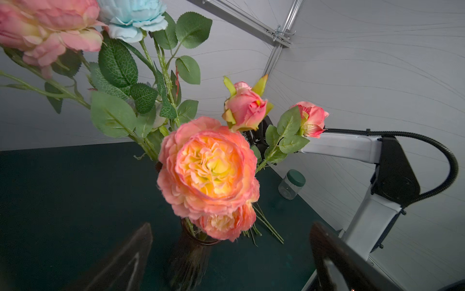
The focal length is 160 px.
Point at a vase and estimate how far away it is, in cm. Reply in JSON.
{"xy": [188, 261], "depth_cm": 32.2}
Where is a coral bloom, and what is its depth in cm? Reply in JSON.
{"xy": [207, 182], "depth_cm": 13.0}
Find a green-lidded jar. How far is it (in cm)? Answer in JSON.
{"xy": [293, 182], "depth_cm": 70.5}
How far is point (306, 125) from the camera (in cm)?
32.1
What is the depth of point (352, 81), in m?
0.653
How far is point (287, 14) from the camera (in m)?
0.801
